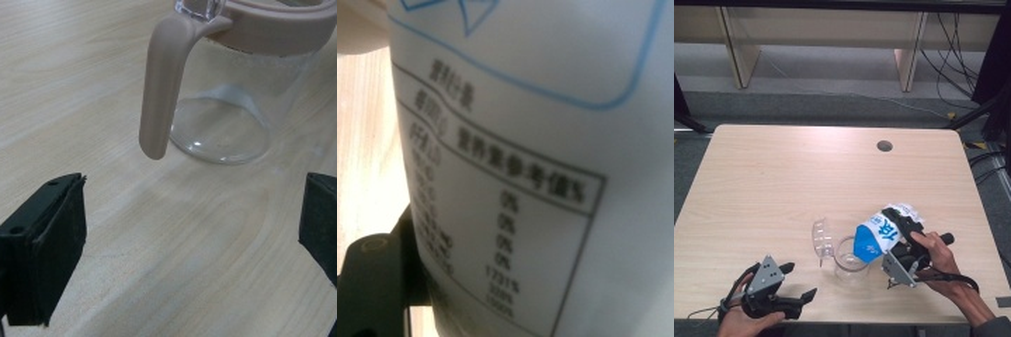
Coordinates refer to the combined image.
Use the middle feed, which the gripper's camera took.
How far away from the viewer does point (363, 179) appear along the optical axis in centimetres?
17.7

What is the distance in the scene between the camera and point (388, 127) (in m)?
0.20

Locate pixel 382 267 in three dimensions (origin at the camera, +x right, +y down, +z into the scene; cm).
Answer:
(-2.8, 2.3, 7.0)

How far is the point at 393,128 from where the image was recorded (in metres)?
0.21

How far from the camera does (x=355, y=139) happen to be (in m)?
0.17

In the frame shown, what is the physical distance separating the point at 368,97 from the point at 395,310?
16.1 centimetres

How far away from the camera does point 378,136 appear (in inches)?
7.61

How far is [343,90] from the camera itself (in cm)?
16.8

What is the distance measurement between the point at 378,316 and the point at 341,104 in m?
0.14

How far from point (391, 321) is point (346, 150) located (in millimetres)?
134

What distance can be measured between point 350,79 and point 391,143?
0.159 feet

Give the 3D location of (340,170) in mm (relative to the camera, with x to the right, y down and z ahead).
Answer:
(-87, 1, 161)

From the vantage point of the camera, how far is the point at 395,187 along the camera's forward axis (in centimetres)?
20.6

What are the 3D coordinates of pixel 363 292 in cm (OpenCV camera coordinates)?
(-2.9, 2.6, 6.2)

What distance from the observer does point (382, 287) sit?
64 mm

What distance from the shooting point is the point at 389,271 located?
6.9 cm
